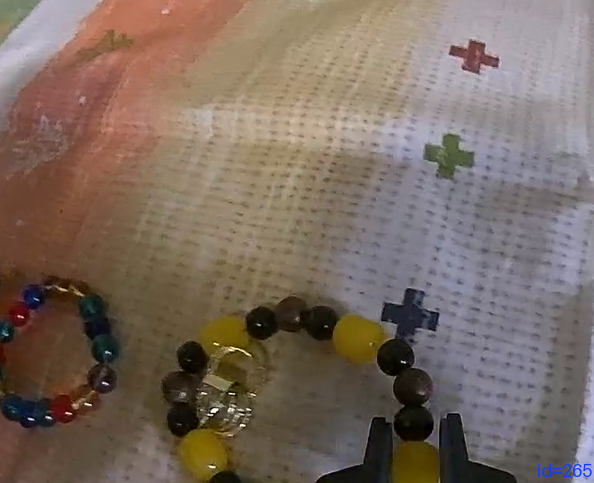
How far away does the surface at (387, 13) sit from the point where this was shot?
Around 203 millimetres.
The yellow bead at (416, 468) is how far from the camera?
About 105 millimetres from the camera.
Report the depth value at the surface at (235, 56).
Approximately 207 millimetres.
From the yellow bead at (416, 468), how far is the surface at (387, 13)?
Estimated: 186 millimetres.
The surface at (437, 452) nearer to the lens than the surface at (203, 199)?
Yes
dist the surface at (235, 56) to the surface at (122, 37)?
82 millimetres or so.
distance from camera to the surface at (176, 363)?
Depth: 145 millimetres.
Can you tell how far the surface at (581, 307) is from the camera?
Roughly 123 millimetres from the viewpoint.
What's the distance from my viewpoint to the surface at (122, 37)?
That's 240 millimetres.
